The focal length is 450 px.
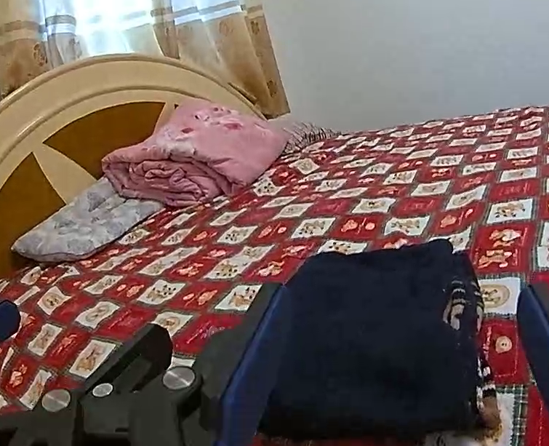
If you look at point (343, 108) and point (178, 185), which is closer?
point (178, 185)

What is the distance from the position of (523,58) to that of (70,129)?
85.28 inches

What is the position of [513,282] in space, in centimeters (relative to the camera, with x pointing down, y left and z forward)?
(8.1, -29.2, 49.9)

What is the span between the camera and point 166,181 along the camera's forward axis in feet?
4.658

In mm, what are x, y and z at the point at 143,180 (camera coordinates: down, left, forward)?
(-127, 441, 1447)

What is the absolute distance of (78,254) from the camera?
3.740 ft

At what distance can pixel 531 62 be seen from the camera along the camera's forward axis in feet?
6.447

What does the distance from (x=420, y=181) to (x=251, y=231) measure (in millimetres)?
408

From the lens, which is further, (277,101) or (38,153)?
(277,101)

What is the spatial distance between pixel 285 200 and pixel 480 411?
88.2 cm

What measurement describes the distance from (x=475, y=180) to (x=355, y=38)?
1778 mm

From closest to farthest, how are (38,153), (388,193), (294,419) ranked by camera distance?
(294,419), (388,193), (38,153)

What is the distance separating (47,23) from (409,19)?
184.6 cm

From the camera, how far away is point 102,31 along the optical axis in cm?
155.3

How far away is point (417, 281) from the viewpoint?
47.3 cm

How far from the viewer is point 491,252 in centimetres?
59.0

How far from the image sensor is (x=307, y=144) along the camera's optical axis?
181.7 cm

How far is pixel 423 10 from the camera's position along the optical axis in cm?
214.3

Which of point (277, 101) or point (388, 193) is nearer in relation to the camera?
point (388, 193)

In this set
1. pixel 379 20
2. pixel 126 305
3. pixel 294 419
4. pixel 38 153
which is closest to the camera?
pixel 294 419

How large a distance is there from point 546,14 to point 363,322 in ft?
7.369

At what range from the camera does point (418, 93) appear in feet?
7.633

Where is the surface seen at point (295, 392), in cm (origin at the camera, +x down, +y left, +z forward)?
(15.2, -1.2, 38.6)
